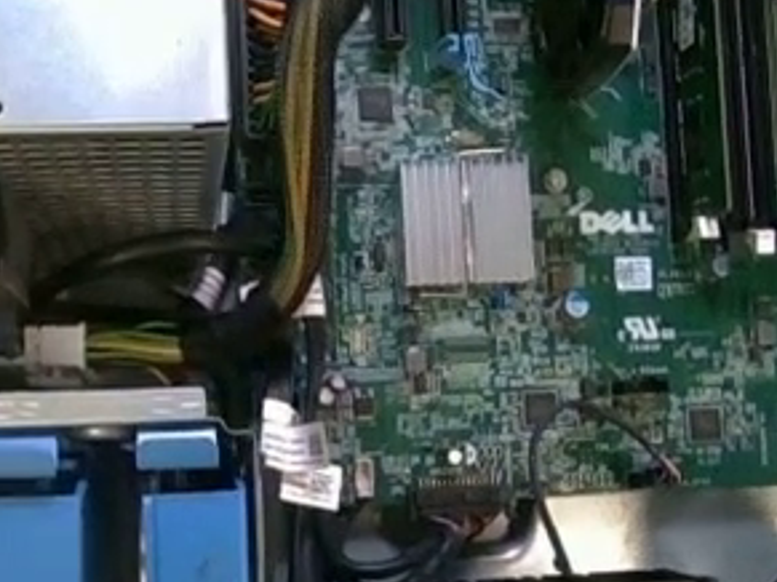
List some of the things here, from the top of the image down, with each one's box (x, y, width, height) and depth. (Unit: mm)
silver heat sink: [401, 152, 136, 139], 353 mm
black cable bundle: [29, 230, 238, 80], 270 mm

